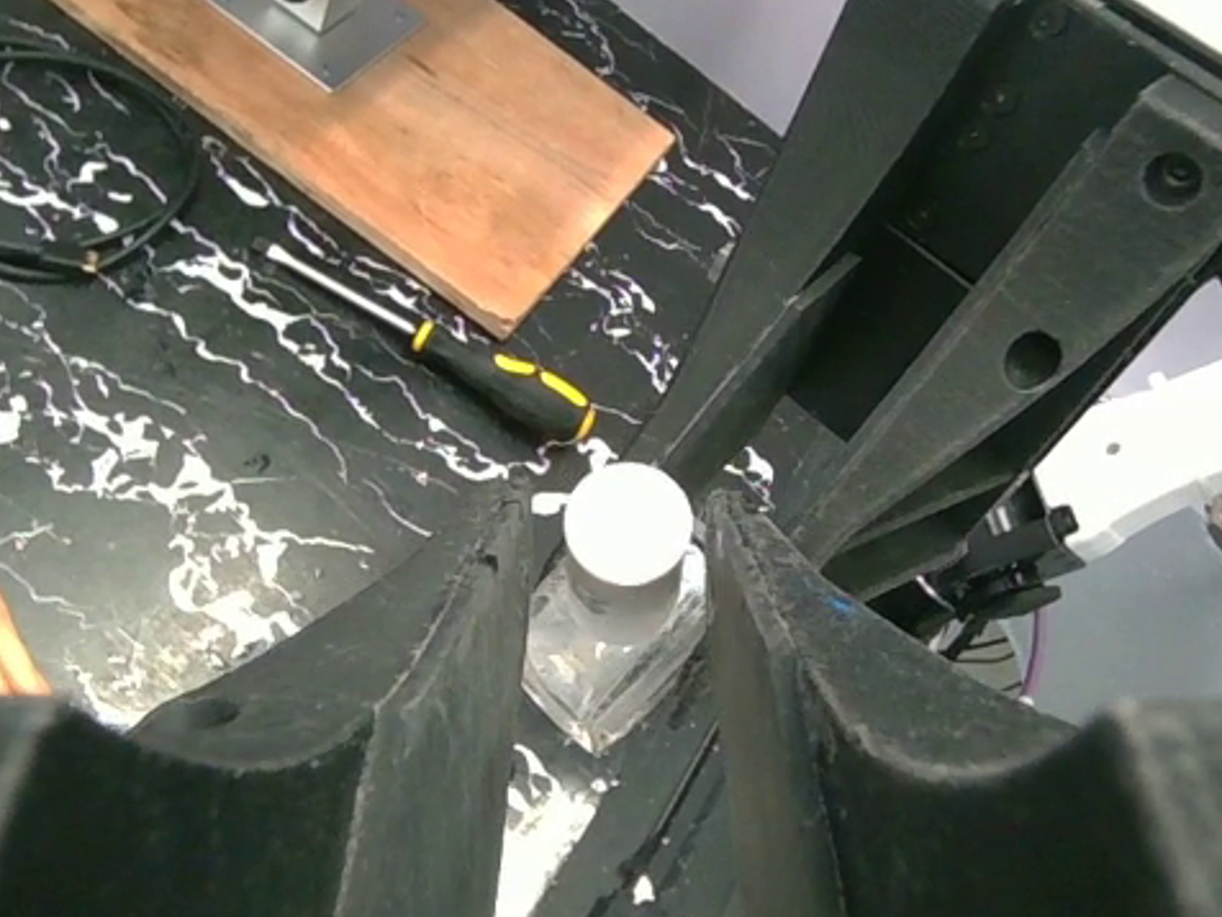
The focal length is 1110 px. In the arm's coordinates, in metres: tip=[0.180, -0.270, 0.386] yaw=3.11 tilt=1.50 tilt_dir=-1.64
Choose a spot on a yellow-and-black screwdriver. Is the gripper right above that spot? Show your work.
Yellow-and-black screwdriver: at (524, 391)
Where the gripper would land: (611, 509)
Error right in the picture ≈ 0.102 m, ignoring height (the point only appears left of the landing spot because of the viewpoint)
Error up in the picture ≈ 0.259 m
Picture right, in the arm's axes = (cos(yaw), sin(yaw)) = (cos(3.11), sin(3.11)) = (-1.000, 0.032)
Picture up, in the arm's axes = (-sin(yaw), cos(yaw)) = (-0.032, -1.000)
Move = error right × picture right + error up × picture up = 0.102 × (-1.000, 0.032) + 0.259 × (-0.032, -1.000) = (-0.110, -0.256) m
New position = tip + move = (0.180, -0.270) + (-0.110, -0.256) = (0.070, -0.526) m
Distance to move = √((-0.110)² + (-0.256)²) = 0.279 m
Lined up (within 0.02 m)? 0.279 ≥ 0.02, so no
